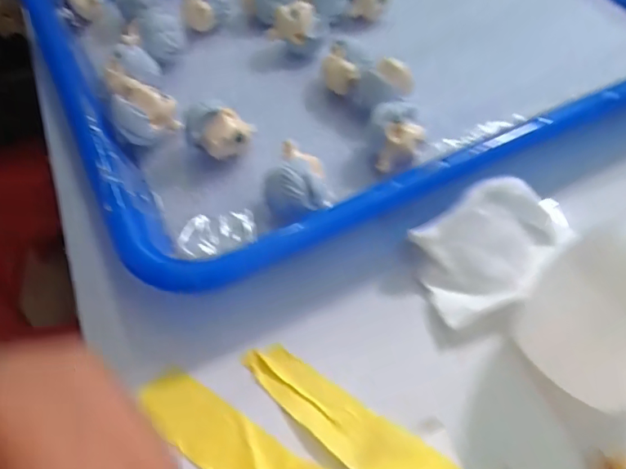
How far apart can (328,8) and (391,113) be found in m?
0.10

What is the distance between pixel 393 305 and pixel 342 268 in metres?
0.03

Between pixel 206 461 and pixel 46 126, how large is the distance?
18.4cm

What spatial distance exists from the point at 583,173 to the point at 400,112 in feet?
0.29

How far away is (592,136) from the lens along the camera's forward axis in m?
0.22

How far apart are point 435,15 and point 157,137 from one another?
6.51 inches

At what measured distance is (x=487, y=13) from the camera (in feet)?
0.92

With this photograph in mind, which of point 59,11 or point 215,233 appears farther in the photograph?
point 59,11

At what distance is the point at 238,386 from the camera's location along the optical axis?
170 mm

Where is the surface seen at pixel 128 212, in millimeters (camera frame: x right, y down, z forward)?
(-64, -8, 174)

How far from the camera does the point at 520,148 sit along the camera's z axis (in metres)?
0.20

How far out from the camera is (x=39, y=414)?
74 mm

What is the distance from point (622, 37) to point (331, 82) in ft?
0.56

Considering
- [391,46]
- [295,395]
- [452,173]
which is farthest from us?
[391,46]

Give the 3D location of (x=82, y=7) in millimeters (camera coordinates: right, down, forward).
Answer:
(-128, -126, 278)

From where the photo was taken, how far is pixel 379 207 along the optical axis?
0.587ft

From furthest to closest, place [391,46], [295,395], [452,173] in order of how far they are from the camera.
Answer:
[391,46] > [452,173] > [295,395]

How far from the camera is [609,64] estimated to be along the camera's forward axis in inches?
10.60

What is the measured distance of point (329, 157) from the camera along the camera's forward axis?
0.22 metres

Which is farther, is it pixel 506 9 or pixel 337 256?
pixel 506 9

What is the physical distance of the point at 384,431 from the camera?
0.15m

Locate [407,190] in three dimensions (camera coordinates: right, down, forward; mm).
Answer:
(34, -16, 181)
